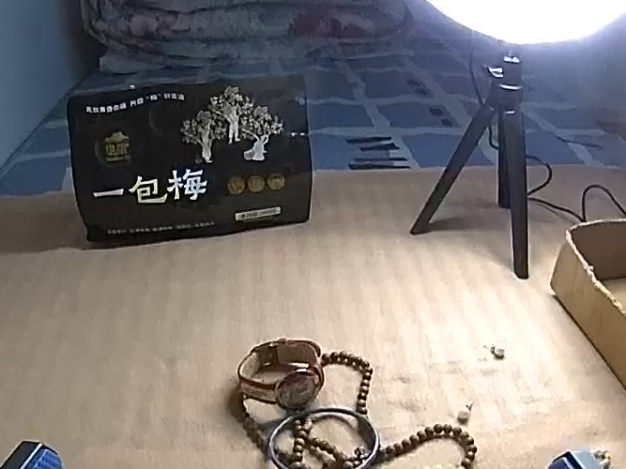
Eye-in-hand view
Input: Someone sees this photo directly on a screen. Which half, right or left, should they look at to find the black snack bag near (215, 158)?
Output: left
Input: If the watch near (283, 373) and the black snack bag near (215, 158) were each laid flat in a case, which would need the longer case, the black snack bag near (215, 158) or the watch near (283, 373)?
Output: the black snack bag
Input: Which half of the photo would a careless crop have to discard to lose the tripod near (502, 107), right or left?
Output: right
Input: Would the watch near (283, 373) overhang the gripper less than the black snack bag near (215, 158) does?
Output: yes
